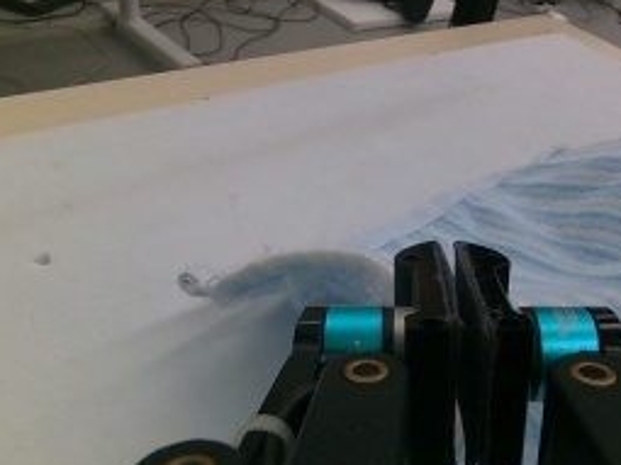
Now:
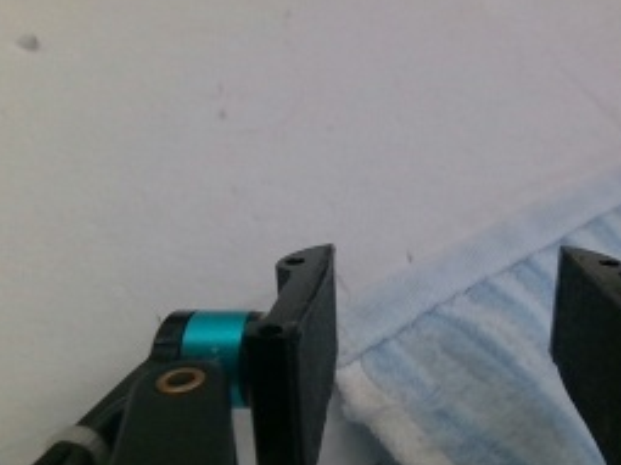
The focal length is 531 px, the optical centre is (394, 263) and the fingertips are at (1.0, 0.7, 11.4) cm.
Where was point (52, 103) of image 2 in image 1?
[64, 303]
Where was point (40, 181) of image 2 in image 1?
[63, 366]
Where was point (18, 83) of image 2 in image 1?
[38, 293]
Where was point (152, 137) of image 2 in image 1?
[140, 315]
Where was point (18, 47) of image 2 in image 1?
[35, 264]
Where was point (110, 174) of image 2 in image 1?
[113, 350]
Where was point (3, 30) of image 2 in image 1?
[23, 253]
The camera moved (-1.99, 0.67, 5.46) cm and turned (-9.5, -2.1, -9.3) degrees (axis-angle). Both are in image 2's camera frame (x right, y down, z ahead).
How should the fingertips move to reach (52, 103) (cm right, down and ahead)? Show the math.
Same point in image 1: (64, 303)
Lens distortion: small
Corrected for the turn = (64, 303) rotated by (9.5, 2.1, 9.3) degrees = (92, 163)
Disparity in y = 163 - 103 = 60 px
Pixels from centre = 163 - 263 = -100 px
Depth = (focal length · move down - pixels from centre · move ahead) / disparity = (531 · 0.67 - (-100) · 5.46) / 60 = (355.77 - (-546)) / 60 = 901.77 / 60 = 15.0 cm
Right of the camera ≈ -9.8 cm
Down from the camera ≈ -4.6 cm
From the fingertips = (right, down, depth) - fingertips = (-9.8, -4.6, 15.0) - (1.0, 0.7, 11.4) = (-10.8, -5.3, 3.6) cm
Between the fingers? no
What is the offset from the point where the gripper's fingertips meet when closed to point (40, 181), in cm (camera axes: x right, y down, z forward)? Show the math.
Same point in image 1: (63, 366)
Lens distortion: small
Corrected for the turn = (63, 366) rotated by (9.5, 2.1, 9.3) degrees = (88, 225)
Disparity in x = 88 - 40 = 48 px
Pixels from centre = 88 - 394 = -306 px
Depth = (focal length · move right - pixels from centre · move ahead) / disparity = (531 · (-1.99) - (-306) · 5.46) / 48 = (-1056.69 - (-1670.76)) / 48 = 614.07 / 48 = 12.8 cm
Right of the camera = (x - centre x) · depth / focal length = (40 - 394) · 12.8 / 531 = -8.5 cm
Down from the camera = (y - centre y) · depth / focal length = (181 - 263) · 12.8 / 531 = -2.0 cm
From the fingertips = (right, down, depth) - fingertips = (-8.5, -2.0, 12.8) - (1.0, 0.7, 11.4) = (-9.5, -2.7, 1.4) cm
Between the fingers? no
